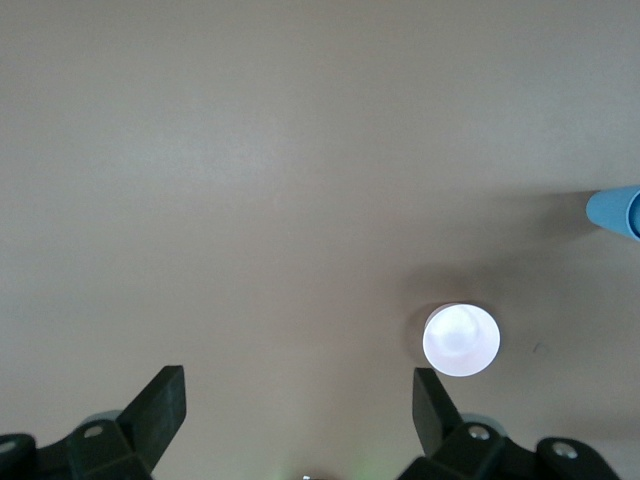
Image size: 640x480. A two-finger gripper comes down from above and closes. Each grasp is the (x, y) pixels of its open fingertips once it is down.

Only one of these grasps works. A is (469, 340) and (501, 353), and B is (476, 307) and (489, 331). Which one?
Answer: A

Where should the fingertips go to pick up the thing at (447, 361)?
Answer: [[470, 327], [494, 311]]

